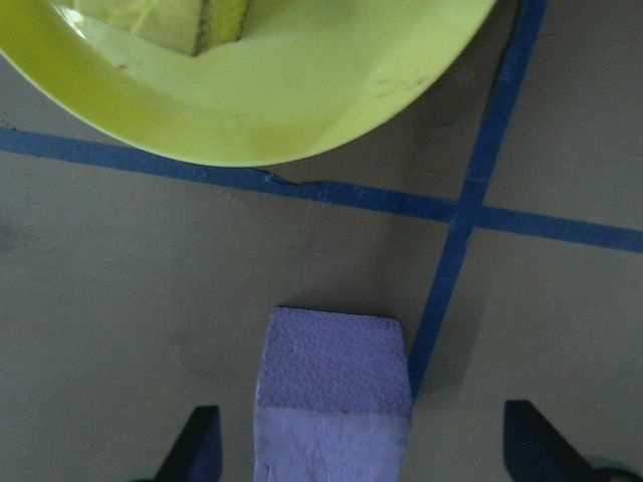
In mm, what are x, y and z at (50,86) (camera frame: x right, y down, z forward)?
(-95, -53, 160)

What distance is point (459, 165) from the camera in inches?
7.38

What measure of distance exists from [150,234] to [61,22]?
88 millimetres

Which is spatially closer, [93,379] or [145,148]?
[145,148]

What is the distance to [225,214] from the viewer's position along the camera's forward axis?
0.20 metres

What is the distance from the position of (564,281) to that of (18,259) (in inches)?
9.87

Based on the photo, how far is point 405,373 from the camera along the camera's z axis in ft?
0.62

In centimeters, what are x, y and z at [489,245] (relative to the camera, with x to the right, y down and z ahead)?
(7.2, 0.2, 20.3)

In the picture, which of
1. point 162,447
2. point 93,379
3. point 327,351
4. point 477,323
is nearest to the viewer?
point 327,351

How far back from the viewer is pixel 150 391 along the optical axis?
24.9cm

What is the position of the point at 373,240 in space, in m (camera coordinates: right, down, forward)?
(0.021, 0.000, 0.204)

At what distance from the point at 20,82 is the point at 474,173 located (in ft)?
0.60

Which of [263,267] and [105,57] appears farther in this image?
[263,267]

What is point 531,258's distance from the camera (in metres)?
0.20

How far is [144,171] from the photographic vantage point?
19.4 centimetres

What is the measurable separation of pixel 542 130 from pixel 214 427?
0.16 m

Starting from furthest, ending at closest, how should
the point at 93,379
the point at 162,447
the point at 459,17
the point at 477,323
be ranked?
the point at 162,447 → the point at 93,379 → the point at 477,323 → the point at 459,17

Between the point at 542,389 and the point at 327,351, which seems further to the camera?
the point at 542,389

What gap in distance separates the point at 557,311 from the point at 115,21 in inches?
8.22

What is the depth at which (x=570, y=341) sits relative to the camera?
22.4cm

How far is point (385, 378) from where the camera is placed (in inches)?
7.25

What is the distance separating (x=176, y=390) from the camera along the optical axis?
24.8cm

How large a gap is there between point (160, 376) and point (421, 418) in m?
0.14
